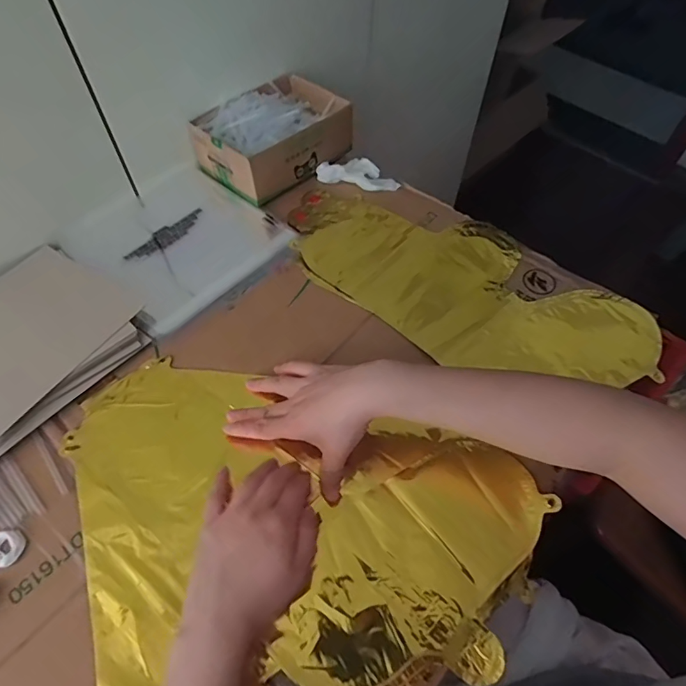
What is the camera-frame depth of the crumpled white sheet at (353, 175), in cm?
64.2
